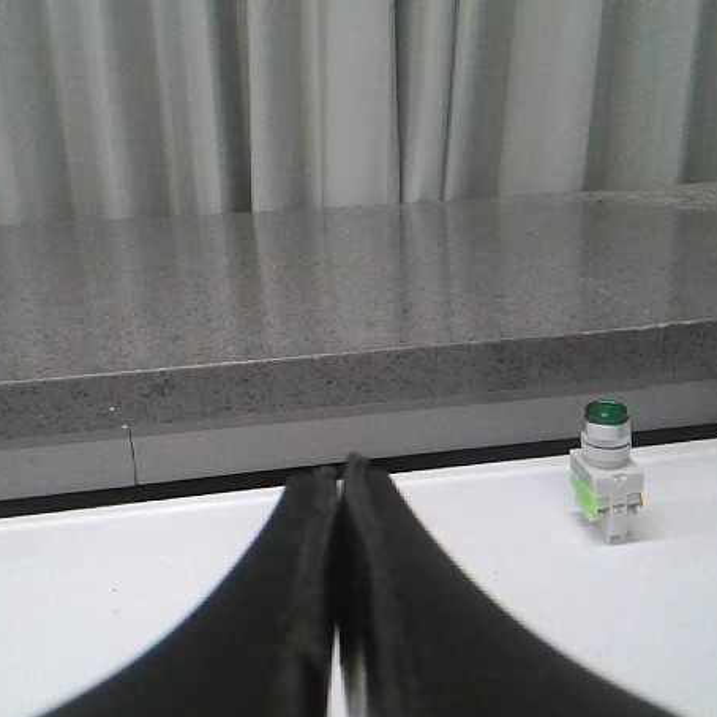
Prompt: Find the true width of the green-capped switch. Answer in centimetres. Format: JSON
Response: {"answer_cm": 4.1}

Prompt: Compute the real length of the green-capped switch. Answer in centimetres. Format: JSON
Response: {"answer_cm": 8.5}

